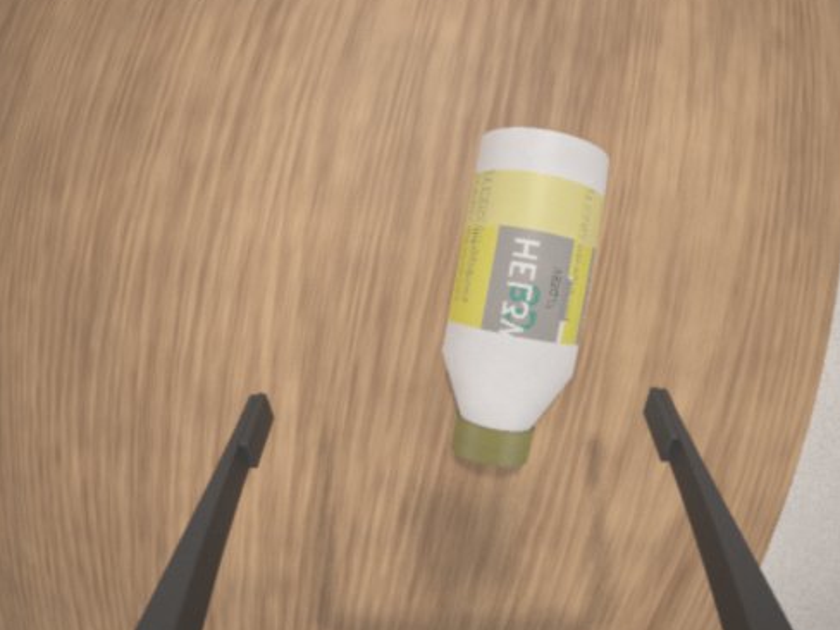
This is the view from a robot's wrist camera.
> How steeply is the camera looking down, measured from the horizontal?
Approx. 85 degrees.
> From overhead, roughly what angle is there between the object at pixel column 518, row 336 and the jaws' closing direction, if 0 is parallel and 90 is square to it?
Approx. 79 degrees.
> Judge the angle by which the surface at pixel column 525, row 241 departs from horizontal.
Approx. 10 degrees.
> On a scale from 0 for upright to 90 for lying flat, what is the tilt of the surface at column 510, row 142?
Approx. 52 degrees.
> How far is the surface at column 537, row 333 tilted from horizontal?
Approx. 12 degrees.
